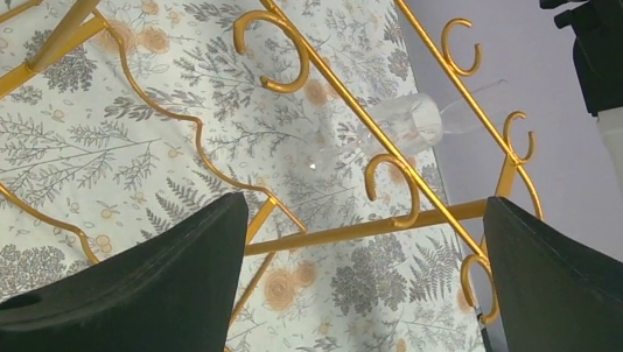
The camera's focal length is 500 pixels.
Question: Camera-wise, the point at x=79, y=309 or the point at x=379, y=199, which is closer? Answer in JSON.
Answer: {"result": "point at x=79, y=309"}

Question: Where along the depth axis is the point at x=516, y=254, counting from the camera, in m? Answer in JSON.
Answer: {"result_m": 0.114}

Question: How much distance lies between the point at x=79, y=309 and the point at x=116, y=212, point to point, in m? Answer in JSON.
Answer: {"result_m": 0.429}

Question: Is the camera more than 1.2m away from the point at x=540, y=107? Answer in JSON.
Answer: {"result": false}

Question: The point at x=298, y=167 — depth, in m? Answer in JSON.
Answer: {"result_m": 0.633}

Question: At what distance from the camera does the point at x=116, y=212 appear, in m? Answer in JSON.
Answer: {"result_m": 0.480}

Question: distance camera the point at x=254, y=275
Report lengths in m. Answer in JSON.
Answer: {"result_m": 0.558}

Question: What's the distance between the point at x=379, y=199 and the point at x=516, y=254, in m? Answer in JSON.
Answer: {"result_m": 0.607}

